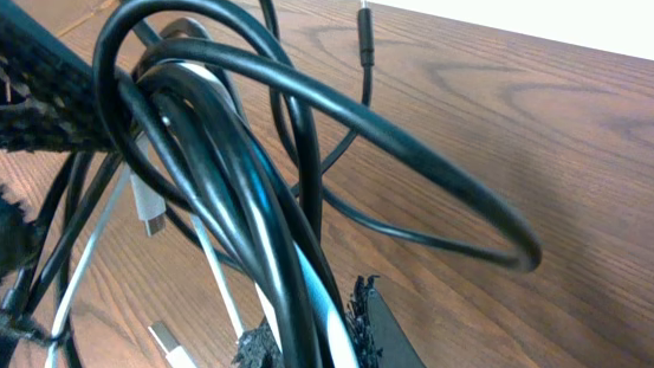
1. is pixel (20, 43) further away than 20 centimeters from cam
No.
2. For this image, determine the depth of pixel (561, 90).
40.6 centimeters.
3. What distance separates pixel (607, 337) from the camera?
26.5 centimeters.
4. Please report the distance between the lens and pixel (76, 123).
9.9 centimeters.
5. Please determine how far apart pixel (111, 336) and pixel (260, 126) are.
27.2 centimeters.
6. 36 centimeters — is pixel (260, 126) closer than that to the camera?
No.
